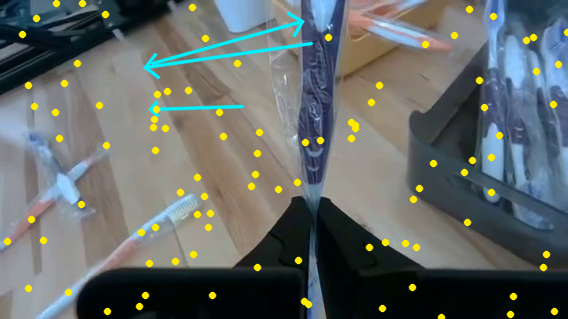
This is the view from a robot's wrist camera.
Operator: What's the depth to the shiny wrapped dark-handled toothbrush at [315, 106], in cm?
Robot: 9.6cm
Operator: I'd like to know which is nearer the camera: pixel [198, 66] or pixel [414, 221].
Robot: pixel [414, 221]
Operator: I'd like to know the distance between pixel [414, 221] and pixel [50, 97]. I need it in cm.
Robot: 54.6cm
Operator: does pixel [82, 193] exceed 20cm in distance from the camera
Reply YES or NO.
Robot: YES
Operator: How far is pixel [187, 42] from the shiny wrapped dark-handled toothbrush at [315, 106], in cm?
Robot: 42.6cm
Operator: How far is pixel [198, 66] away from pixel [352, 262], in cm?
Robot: 40.6cm
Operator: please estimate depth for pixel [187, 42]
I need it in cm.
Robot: 45.1cm
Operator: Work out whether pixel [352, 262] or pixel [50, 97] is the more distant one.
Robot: pixel [50, 97]
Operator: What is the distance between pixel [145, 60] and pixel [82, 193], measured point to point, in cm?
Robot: 23.0cm
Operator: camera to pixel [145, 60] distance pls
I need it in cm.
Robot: 44.7cm
